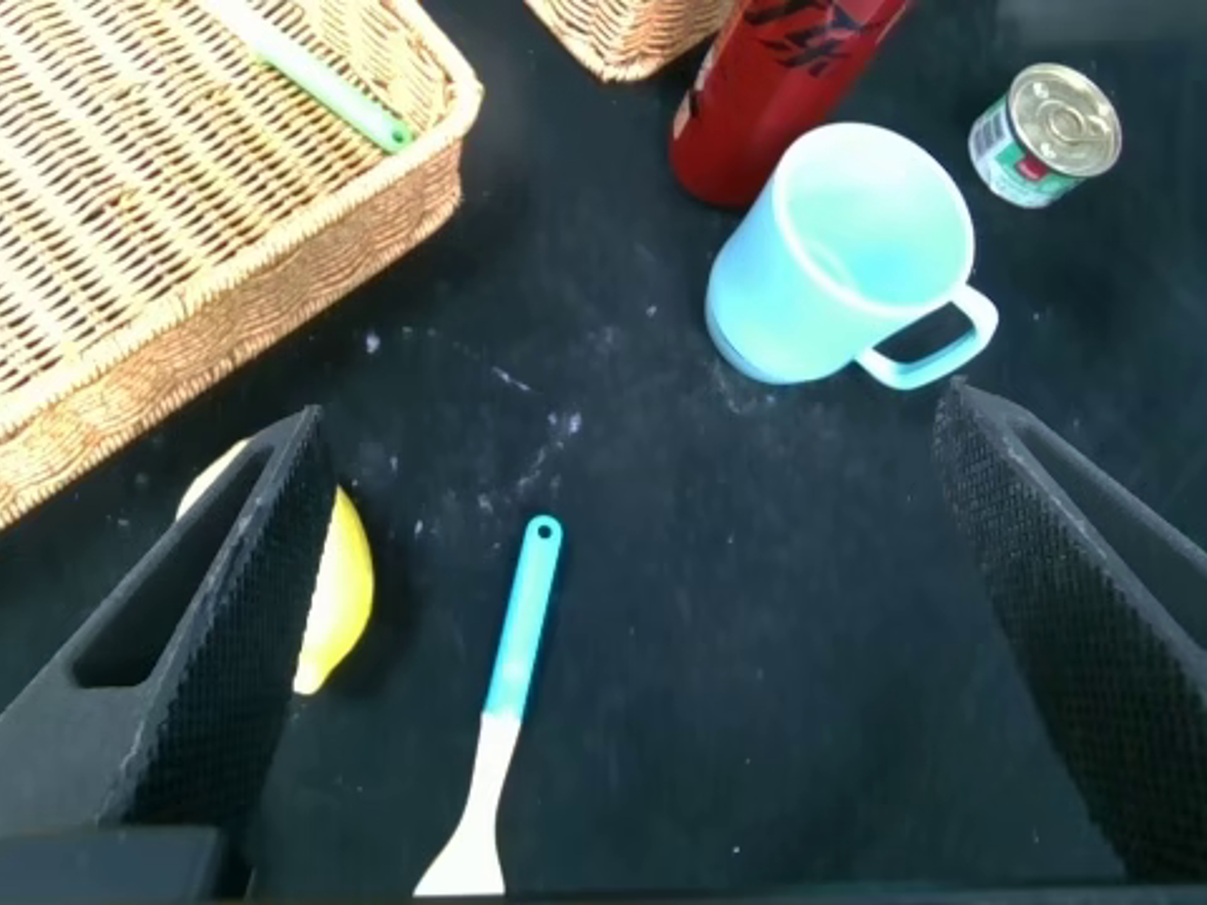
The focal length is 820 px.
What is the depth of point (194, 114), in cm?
34.3
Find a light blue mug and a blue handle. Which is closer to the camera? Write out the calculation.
Light blue mug: at (848, 252), depth ≈ 34.6 cm
Blue handle: at (541, 541), depth ≈ 31.4 cm
Depths: 31.4 < 34.6
Closer: blue handle
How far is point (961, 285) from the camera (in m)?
0.292
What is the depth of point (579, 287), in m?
0.368
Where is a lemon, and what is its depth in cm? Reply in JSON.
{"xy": [345, 579], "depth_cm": 26.6}
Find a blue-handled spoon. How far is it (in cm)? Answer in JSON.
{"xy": [468, 855], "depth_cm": 29.2}
